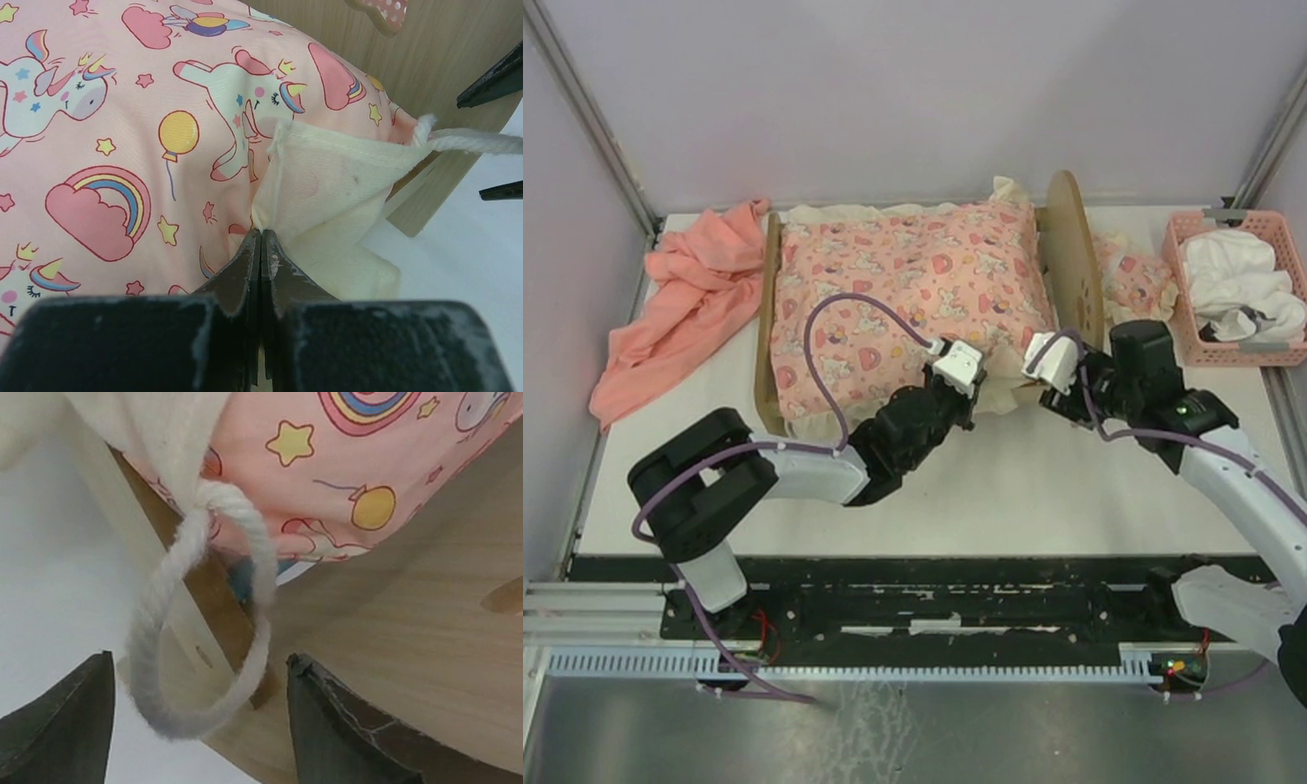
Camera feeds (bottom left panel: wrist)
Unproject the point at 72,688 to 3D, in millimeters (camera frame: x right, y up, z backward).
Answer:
(-38, -20, -111)

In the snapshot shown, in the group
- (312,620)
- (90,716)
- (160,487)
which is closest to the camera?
(90,716)

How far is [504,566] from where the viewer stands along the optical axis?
0.627ft

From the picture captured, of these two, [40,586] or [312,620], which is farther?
[40,586]

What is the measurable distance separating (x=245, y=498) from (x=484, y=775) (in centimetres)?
7.6

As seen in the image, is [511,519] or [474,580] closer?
[474,580]

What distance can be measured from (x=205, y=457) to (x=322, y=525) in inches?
1.55

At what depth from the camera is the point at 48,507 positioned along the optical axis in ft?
0.843

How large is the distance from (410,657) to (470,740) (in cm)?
4.2

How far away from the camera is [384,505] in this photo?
0.157m

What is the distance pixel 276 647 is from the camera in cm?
21.3

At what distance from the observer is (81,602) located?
0.268 m

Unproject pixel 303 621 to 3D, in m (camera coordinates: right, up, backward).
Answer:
(0.016, -0.013, -0.222)

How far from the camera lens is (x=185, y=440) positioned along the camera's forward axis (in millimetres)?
121

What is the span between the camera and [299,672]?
13.2cm

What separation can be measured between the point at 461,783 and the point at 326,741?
3.5 cm

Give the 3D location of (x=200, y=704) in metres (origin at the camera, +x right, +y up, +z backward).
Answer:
(-0.022, -0.043, -0.203)

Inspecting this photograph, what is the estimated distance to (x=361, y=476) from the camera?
5.65 inches

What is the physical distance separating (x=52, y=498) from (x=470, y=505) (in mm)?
186

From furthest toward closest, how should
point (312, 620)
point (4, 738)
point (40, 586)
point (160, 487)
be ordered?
point (40, 586) > point (312, 620) > point (160, 487) > point (4, 738)

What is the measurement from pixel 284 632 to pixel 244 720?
5.0 centimetres

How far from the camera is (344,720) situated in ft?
0.324

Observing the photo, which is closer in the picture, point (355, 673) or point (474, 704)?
point (474, 704)
